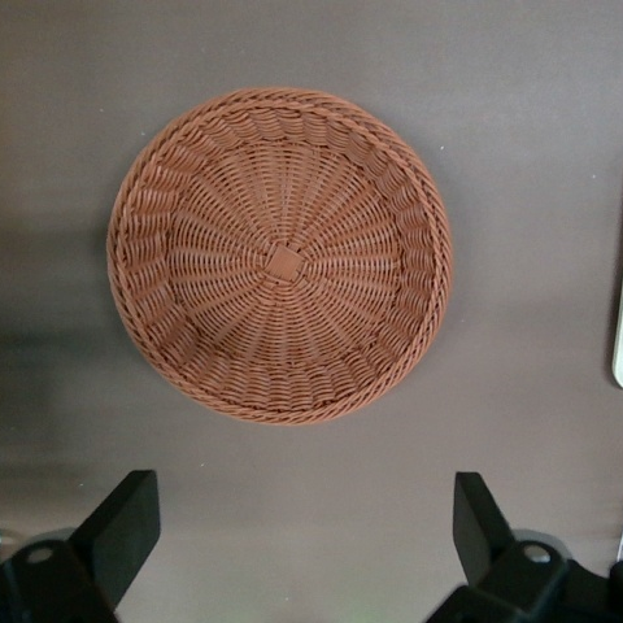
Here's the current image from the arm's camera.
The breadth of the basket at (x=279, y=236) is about 0.290 m.
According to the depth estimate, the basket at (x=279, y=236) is 0.461 m from the camera.
